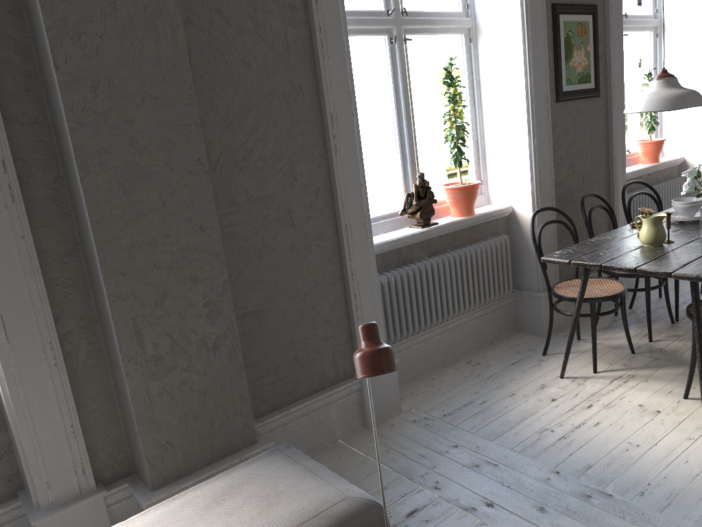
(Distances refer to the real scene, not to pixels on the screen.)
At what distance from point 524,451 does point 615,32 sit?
122 inches

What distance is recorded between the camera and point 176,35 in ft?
7.27

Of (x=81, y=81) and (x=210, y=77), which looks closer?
(x=81, y=81)

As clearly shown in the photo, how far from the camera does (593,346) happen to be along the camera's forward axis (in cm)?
352

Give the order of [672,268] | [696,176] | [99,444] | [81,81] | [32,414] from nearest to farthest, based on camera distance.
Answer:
[81,81] < [32,414] < [99,444] < [672,268] < [696,176]

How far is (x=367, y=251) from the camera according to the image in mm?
3108

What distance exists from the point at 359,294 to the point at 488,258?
1180mm

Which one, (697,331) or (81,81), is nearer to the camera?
(81,81)

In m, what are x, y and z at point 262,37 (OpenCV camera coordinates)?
(-0.50, -0.98, 2.65)

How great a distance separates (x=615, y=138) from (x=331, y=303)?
2701 millimetres

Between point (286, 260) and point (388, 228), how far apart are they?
1010 mm

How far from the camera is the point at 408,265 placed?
3.59m

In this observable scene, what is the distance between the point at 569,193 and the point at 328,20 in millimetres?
2210

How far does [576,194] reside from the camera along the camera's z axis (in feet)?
14.1

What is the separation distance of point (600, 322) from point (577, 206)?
83 cm

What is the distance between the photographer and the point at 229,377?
250 centimetres

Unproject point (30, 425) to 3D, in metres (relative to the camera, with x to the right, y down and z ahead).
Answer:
(-1.26, 0.59, 2.20)

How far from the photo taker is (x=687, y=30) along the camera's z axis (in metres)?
5.33

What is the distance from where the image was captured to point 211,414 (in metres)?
2.47

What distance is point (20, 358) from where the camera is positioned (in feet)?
7.09

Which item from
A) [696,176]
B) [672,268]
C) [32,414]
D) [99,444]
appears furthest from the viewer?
[696,176]

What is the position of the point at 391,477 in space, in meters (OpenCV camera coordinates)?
(0.06, 0.97, 2.75)
